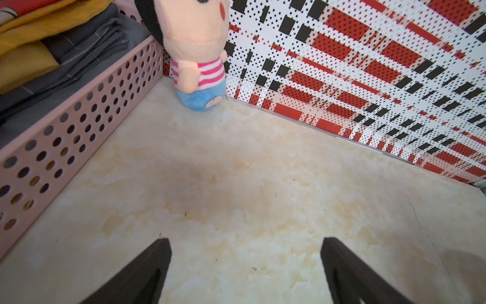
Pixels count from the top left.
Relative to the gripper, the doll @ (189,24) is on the left.
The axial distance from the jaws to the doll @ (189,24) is 157 millimeters.
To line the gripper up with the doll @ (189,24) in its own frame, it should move 58 millimeters left and 118 millimeters up.
